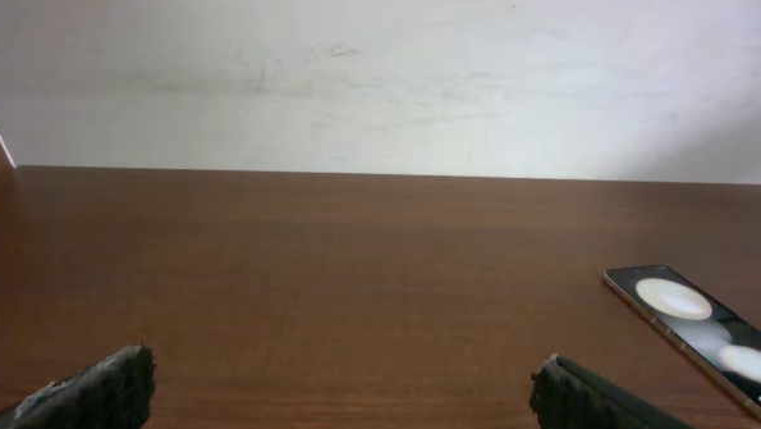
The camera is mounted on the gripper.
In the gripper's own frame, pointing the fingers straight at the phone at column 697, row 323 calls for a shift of 11.2 inches right and 5.8 inches down.
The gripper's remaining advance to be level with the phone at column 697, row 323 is 7.9 inches.
